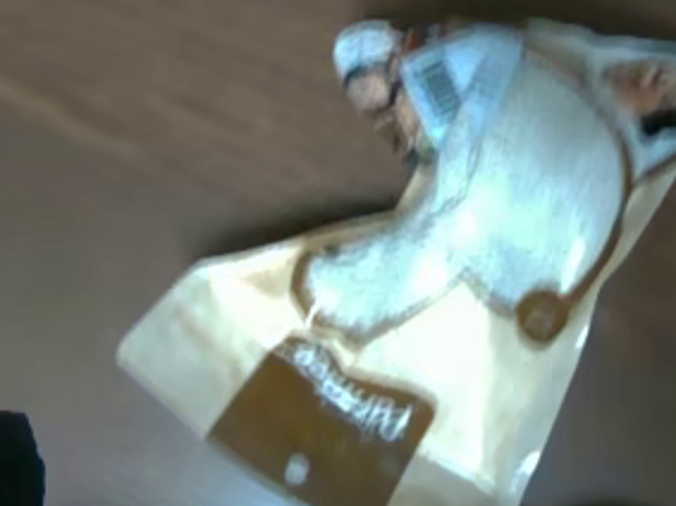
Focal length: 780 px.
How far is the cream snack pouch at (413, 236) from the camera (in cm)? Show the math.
True span ≈ 18.8 cm
Edges: (289, 494), (514, 27)
Span in pixels = √((514 − 289)² + (494 − 27)²) = 518 px
Distance from the camera = focal length × true span / span in pixels = 780 × 18.8 / 518 = 28.3 cm
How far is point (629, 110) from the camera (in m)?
0.296
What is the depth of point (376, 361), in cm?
29.4
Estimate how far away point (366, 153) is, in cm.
32.4
